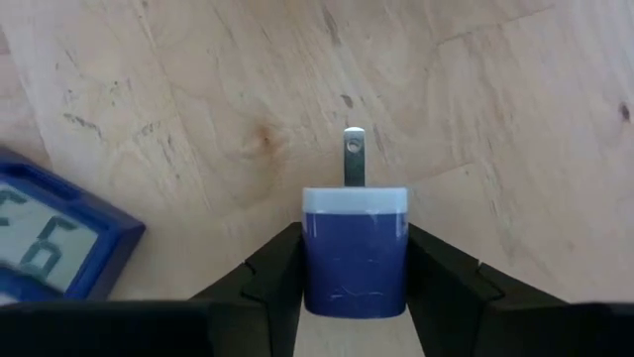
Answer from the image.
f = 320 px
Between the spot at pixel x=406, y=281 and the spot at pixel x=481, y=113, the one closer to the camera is the spot at pixel x=406, y=281.
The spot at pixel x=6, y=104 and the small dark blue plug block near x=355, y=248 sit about 12.6 cm from each other.
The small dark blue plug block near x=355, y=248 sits 8.3 cm from the camera.
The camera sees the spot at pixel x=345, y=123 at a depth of 11.2 cm.
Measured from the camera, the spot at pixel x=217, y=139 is 11.0 cm away.
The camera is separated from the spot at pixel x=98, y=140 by 10.9 cm.
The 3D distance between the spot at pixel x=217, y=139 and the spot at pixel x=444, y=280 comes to 8.3 cm.
